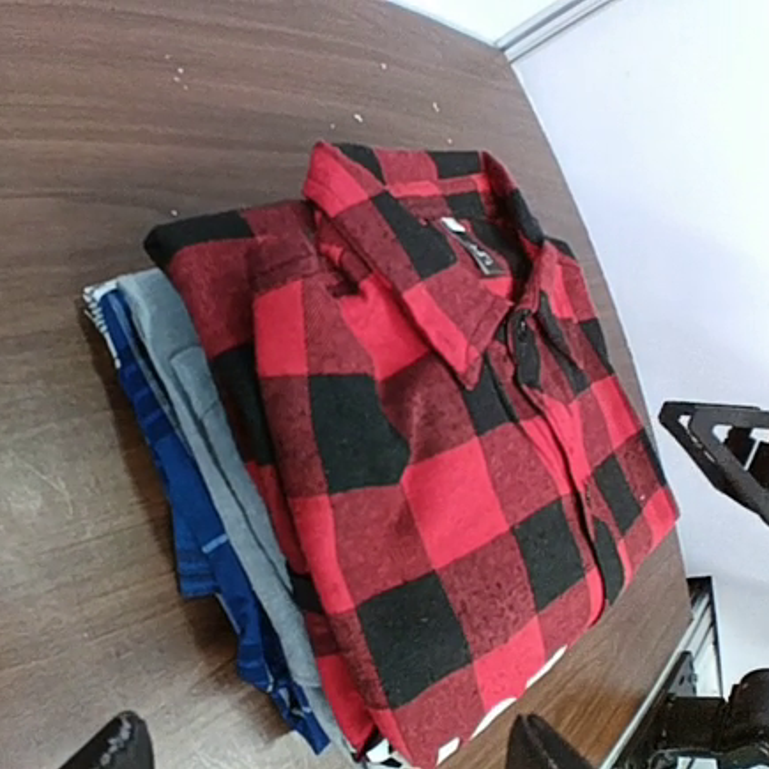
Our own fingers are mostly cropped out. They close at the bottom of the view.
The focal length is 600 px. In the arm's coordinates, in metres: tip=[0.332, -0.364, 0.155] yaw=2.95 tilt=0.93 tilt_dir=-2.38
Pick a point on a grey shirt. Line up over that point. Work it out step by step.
Grey shirt: pixel (205, 407)
Spot straight below the gripper: (93, 665)
Error right in the image ≈ 0.022 m
Error up in the image ≈ 0.095 m
Image right, in the arm's axes = (cos(yaw), sin(yaw)) = (cos(2.95), sin(2.95)) = (-0.982, 0.190)
Image up, in the arm's axes = (-sin(yaw), cos(yaw)) = (-0.190, -0.982)
Move = error right * image right + error up * image up = 0.022 * (-0.982, 0.190) + 0.095 * (-0.190, -0.982) = (-0.040, -0.089) m
Goal = tip + move = (0.332, -0.364) + (-0.040, -0.089) = (0.292, -0.453) m
Distance to move = sqrt((-0.040)^2 + (-0.089)^2) = 0.098 m
Lined up already (within 0.02 m)? 0.098 >= 0.02, so no
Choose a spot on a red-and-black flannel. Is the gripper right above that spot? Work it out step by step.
Red-and-black flannel: pixel (449, 441)
Spot straight below the gripper: (93, 665)
Error right in the image ≈ 0.095 m
Error up in the image ≈ 0.084 m
Image right, in the arm's axes = (cos(yaw), sin(yaw)) = (cos(2.95), sin(2.95)) = (-0.982, 0.190)
Image up, in the arm's axes = (-sin(yaw), cos(yaw)) = (-0.190, -0.982)
Move = error right * image right + error up * image up = 0.095 * (-0.982, 0.190) + 0.084 * (-0.190, -0.982) = (-0.109, -0.064) m
Goal = tip + move = (0.332, -0.364) + (-0.109, -0.064) = (0.223, -0.428) m
Distance to move = sqrt((-0.109)^2 + (-0.064)^2) = 0.126 m
Lined up (within 0.02 m)? 0.126 >= 0.02, so no
